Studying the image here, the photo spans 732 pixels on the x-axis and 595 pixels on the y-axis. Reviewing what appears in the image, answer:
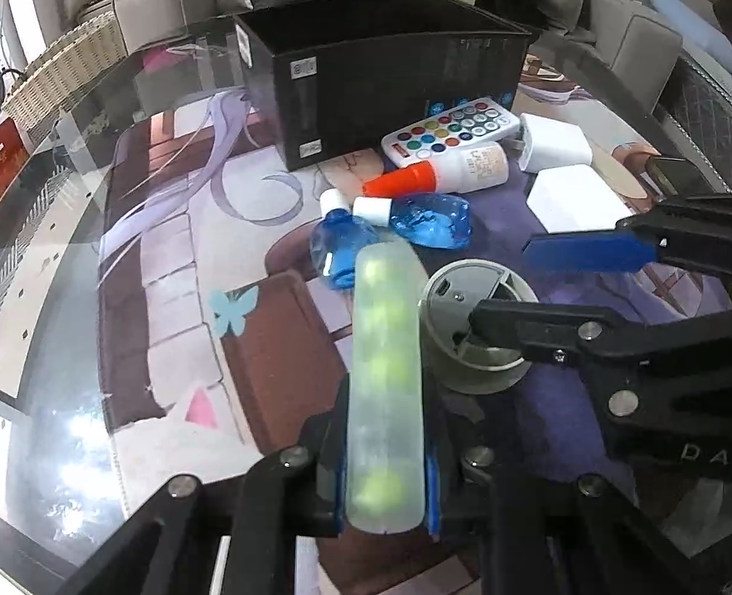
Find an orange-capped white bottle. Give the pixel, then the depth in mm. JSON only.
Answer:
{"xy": [451, 171], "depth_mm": 179}

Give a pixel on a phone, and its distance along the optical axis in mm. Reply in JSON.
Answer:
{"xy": [680, 174], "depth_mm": 210}

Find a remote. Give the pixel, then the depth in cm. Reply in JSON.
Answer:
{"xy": [451, 128], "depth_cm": 20.5}

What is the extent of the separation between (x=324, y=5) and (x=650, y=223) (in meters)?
0.257

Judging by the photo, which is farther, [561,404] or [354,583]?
[561,404]

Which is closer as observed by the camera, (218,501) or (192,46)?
(218,501)

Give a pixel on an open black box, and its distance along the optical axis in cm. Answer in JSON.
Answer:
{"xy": [384, 63], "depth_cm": 16.7}

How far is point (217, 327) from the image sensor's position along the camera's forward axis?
0.500 ft

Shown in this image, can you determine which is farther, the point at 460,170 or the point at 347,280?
the point at 460,170

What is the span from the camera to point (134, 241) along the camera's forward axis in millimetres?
178

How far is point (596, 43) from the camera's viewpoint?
658 mm

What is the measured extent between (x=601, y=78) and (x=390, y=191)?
38.7 centimetres

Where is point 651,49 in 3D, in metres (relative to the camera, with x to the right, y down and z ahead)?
(0.663, -0.586, 0.524)

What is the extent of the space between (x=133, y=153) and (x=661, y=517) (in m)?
0.386

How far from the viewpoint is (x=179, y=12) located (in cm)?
53.7

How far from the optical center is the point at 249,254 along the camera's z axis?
0.567 feet

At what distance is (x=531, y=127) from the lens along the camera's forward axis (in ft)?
0.636

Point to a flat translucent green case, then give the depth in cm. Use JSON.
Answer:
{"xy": [384, 389], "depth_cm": 8.5}

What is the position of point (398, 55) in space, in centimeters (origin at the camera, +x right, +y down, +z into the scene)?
(1.6, -12.6, 16.5)

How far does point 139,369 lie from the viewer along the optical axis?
140mm

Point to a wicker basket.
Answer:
(70, 63)

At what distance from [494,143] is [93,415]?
0.819 ft

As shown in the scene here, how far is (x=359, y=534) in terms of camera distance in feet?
0.364
